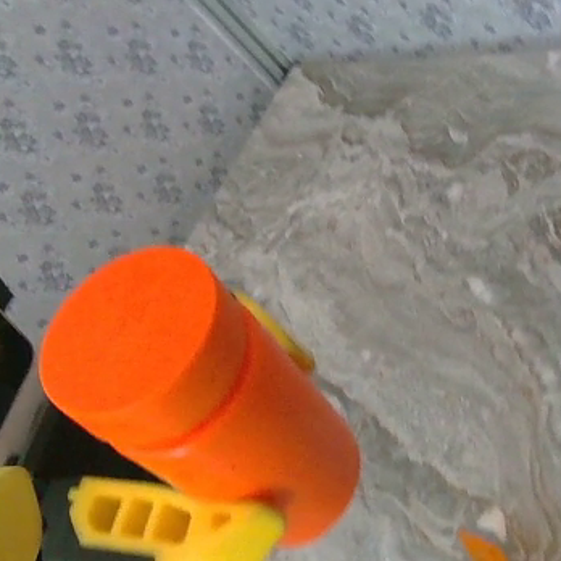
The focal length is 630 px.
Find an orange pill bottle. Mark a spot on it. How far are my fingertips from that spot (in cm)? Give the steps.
Where the fingertips would meet: pixel (336, 493), depth ≈ 9.3 cm
Orange pill bottle: pixel (157, 360), depth ≈ 14.9 cm
Ahead = object depth - fingertip depth = 14.9 - 9.3 = 5.6 cm
Right of the fingertips ≈ -4.2 cm
Down from the fingertips ≈ -1.1 cm
Distance = √(ahead² + right² + down²) = √(5.6² + (-4.2)² + (-1.1)²) = 7.1 cm
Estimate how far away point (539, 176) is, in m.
0.537
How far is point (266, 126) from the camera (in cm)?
84.9
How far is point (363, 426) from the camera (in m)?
0.516
